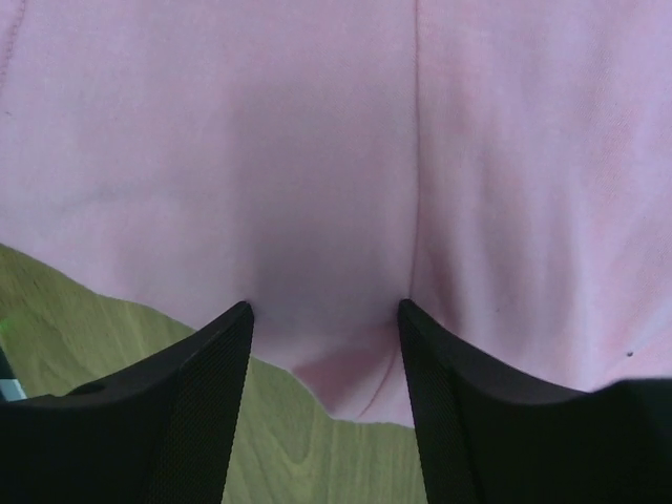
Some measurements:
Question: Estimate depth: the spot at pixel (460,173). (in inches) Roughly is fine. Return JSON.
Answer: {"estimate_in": 5}

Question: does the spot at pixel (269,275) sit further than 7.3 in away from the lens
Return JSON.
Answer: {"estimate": false}

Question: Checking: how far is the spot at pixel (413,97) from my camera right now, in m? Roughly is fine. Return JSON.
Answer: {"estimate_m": 0.11}

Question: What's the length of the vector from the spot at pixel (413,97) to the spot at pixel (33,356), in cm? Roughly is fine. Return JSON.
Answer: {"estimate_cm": 17}

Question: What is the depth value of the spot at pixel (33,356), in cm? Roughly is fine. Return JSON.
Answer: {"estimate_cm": 16}

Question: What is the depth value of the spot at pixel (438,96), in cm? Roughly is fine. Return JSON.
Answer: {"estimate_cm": 11}

